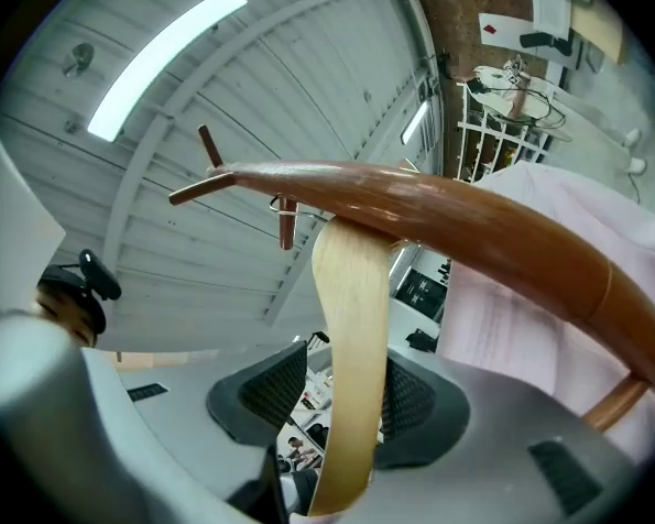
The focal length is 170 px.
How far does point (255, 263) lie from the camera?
189.4 cm

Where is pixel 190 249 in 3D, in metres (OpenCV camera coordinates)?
(-1.251, -0.114, 1.300)

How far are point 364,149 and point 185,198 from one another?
105.09 inches

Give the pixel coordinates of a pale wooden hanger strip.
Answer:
(352, 337)

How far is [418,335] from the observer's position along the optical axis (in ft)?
9.720

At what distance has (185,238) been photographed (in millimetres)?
1225

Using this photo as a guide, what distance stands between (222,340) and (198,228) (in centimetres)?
146.2

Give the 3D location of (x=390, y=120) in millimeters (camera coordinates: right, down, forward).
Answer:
(974, -2260, 2081)

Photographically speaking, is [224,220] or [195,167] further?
[224,220]

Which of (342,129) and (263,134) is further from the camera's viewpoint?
(342,129)

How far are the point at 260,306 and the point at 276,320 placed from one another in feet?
1.097

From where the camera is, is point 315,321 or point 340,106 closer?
point 340,106

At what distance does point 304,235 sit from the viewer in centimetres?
224.2

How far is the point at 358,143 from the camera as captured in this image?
6.923ft

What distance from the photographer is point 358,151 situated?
7.156ft

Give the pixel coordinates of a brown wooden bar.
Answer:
[446,210]

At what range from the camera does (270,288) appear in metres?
2.237

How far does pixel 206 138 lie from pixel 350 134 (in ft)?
7.696

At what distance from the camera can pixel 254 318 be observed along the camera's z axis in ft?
7.420
